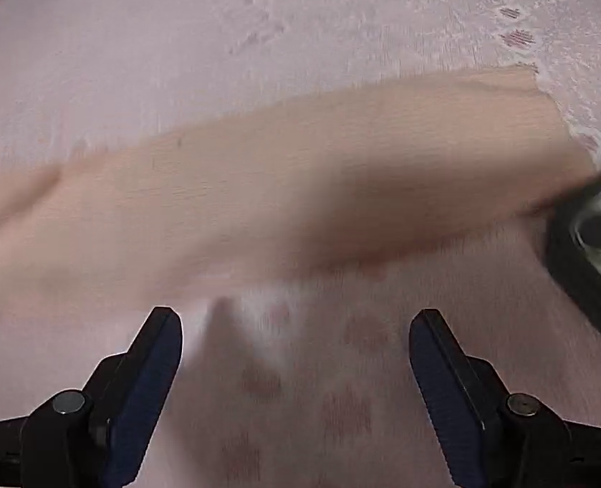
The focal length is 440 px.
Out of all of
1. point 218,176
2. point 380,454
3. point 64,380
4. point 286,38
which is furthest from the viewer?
point 286,38

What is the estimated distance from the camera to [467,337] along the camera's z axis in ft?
0.388

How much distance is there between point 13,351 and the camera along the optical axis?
0.172 m

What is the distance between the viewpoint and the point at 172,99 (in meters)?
0.235

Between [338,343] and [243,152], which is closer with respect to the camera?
[338,343]

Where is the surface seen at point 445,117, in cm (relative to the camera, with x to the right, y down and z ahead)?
(5.7, -4.9, 16.3)

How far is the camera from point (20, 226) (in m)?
0.222

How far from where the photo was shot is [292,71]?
0.213 m

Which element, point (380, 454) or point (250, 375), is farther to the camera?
point (250, 375)

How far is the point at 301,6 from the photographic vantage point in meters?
0.249

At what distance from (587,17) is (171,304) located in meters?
0.236

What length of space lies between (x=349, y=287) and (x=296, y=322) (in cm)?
2.0

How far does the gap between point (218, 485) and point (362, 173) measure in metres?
0.117

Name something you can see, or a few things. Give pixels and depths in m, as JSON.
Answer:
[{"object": "sleeve", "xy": [287, 183], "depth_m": 0.172}, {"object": "bedspread", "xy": [324, 2], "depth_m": 0.244}]

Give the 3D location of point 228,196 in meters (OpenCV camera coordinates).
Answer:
(-0.029, -0.019, 0.179)

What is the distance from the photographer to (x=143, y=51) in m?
0.286

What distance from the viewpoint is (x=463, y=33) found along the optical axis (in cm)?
18.9

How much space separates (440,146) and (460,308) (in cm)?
6.5
